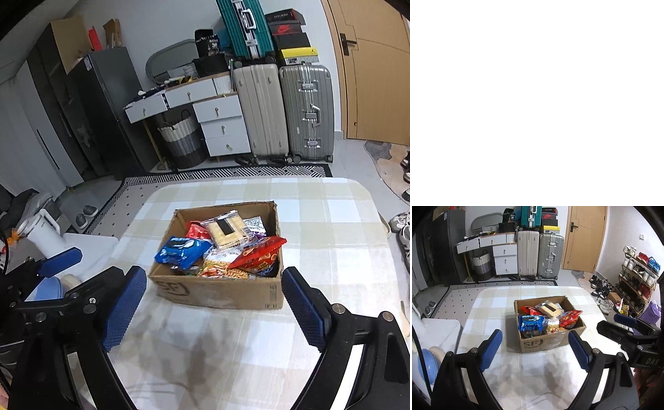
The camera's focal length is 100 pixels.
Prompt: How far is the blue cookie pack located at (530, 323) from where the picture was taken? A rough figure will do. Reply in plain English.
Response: From the viewpoint of this photo, the blue cookie pack located at (530, 323) is 30 centimeters away.

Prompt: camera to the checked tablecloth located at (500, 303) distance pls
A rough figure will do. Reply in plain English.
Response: The camera's distance to the checked tablecloth located at (500, 303) comes out to 53 centimeters.

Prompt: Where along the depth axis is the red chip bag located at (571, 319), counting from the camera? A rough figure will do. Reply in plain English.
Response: The estimated depth of the red chip bag located at (571, 319) from the camera is 33 centimeters.

